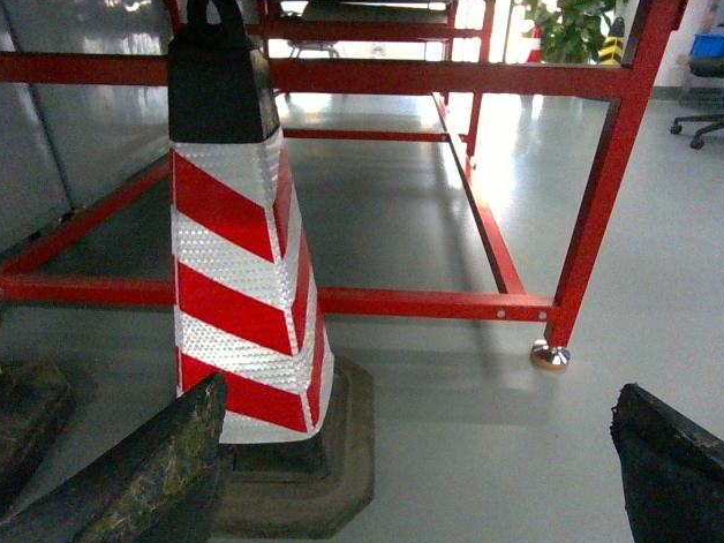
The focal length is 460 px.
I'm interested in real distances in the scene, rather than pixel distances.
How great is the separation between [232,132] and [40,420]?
0.600 meters

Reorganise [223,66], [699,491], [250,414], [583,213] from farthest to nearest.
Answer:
1. [583,213]
2. [250,414]
3. [223,66]
4. [699,491]

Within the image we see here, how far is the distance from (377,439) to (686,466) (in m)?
0.744

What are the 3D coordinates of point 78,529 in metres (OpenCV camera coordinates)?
(-0.037, 0.034, 0.060)

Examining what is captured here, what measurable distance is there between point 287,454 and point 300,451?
2.0 centimetres

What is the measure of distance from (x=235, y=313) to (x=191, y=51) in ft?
0.948

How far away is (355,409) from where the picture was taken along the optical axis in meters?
0.789

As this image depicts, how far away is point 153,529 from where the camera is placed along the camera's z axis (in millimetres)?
74

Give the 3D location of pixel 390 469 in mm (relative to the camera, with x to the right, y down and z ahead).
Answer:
(45, 316, 724)

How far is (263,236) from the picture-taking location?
52.8cm

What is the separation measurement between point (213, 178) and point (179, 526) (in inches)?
18.25

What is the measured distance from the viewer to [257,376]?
601 mm

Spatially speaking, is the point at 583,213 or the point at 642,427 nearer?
the point at 642,427

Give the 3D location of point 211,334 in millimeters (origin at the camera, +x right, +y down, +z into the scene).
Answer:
(-188, 80, 578)

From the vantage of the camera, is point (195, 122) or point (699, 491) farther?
point (195, 122)

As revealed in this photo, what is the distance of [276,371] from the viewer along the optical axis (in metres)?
0.599

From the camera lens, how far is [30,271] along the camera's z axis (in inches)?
41.14

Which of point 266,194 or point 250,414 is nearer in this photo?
point 266,194

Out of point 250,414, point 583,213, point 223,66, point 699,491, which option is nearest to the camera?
point 699,491

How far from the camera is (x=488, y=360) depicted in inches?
37.60

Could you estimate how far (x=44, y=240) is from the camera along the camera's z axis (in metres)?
1.102

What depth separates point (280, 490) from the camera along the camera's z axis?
0.661m

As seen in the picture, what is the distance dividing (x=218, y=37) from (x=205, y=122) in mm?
84
